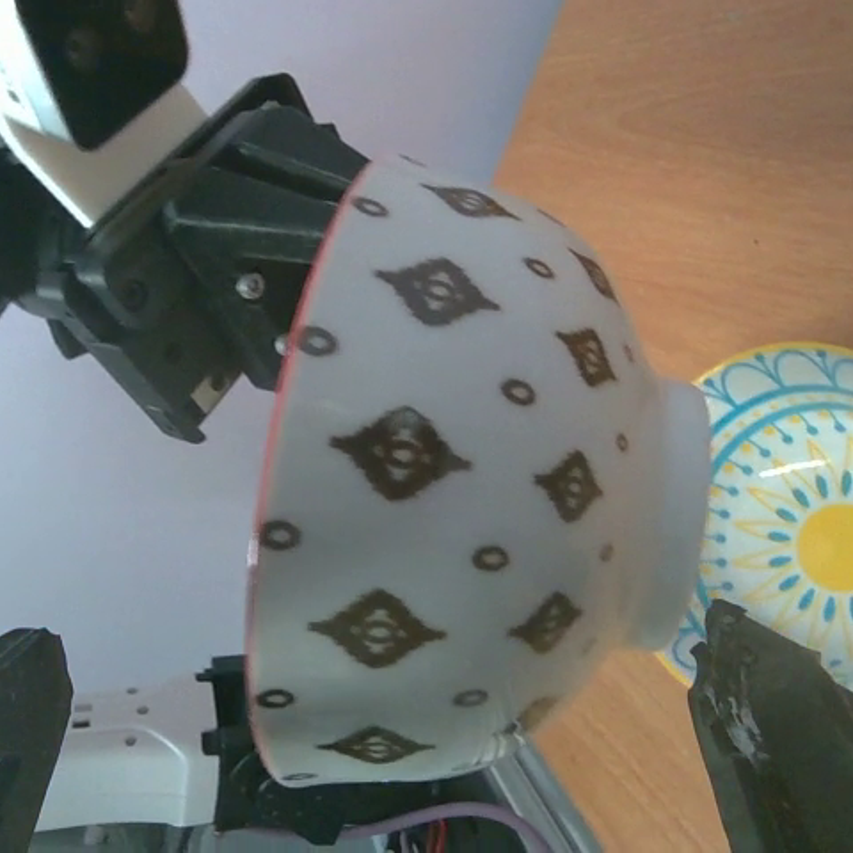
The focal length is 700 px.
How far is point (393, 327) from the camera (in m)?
0.085
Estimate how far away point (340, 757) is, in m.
0.098
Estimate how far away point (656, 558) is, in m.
0.101
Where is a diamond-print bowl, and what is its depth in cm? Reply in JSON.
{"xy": [480, 514], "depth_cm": 8.3}
